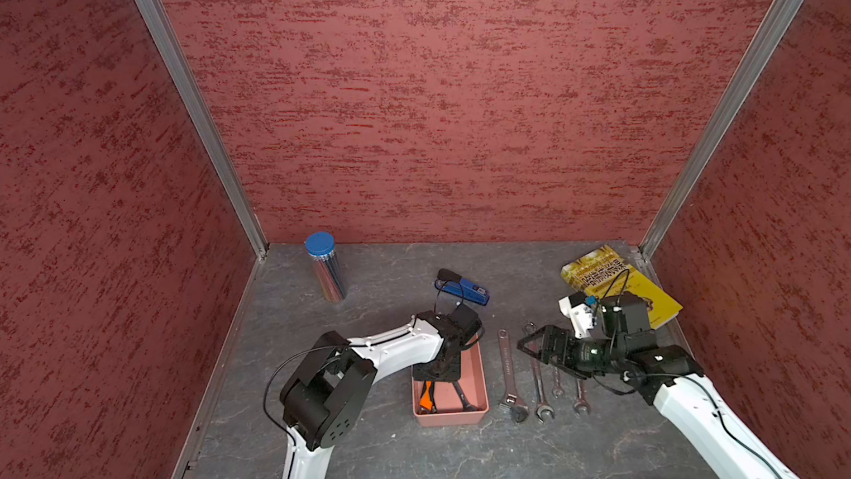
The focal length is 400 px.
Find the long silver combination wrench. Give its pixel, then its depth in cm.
(512, 396), 92.7 cm
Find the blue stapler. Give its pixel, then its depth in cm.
(445, 279), 112.4 cm
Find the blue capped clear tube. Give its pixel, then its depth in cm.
(320, 246), 95.4 cm
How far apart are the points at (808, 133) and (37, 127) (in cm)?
125.1
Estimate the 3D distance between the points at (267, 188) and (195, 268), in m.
0.302
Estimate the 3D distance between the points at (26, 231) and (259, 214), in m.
0.644
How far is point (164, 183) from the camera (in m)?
0.835
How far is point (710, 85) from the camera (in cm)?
89.7
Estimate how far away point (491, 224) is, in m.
1.210
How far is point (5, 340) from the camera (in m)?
0.528
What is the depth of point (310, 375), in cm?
53.4
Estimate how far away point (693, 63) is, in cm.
86.0
